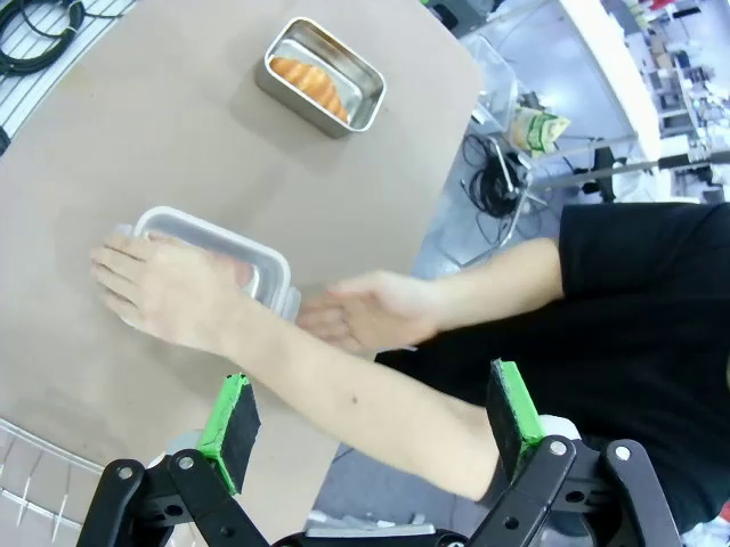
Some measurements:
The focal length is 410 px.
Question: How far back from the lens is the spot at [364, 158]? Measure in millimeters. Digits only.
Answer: 633

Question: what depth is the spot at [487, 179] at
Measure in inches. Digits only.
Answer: 85.7

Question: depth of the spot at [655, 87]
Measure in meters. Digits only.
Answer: 4.588

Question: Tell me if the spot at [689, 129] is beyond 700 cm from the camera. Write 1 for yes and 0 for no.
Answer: 0

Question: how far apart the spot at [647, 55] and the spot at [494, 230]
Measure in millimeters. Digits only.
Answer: 5470

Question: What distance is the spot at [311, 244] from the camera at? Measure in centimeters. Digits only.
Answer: 57.4

